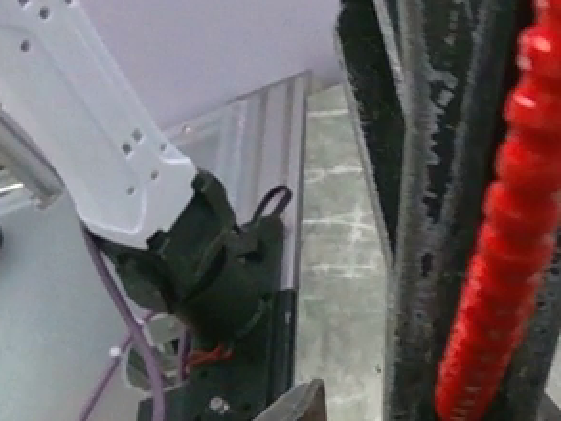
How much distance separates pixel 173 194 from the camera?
0.55 meters

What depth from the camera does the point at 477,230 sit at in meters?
0.09

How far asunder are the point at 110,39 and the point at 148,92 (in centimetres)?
6.7

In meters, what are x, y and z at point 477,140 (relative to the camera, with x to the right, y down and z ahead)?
(0.020, -0.007, 0.083)

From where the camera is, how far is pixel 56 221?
2.970 feet

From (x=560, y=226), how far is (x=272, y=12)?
76.0 cm

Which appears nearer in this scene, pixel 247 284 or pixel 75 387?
pixel 247 284

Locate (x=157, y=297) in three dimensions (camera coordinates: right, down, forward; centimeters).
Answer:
(-7.9, 5.9, 57.7)

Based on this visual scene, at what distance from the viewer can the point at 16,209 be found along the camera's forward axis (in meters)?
0.96

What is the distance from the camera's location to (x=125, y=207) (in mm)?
529

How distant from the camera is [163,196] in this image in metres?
0.54

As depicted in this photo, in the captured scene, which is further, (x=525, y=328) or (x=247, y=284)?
(x=247, y=284)

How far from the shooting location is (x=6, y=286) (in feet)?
2.85

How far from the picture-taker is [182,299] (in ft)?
1.94

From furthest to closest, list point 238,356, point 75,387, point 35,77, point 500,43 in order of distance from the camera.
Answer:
point 75,387
point 238,356
point 35,77
point 500,43

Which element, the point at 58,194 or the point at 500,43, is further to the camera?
the point at 58,194

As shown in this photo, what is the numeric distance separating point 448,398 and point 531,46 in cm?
4.2

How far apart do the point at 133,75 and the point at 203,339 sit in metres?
0.35

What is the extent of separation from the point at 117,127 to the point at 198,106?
409 millimetres

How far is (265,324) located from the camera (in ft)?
2.10

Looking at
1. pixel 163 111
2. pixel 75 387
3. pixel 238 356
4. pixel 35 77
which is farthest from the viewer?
pixel 163 111

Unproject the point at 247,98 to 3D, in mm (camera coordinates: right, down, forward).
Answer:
(-29, -112, 885)

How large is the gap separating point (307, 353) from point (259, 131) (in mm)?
289
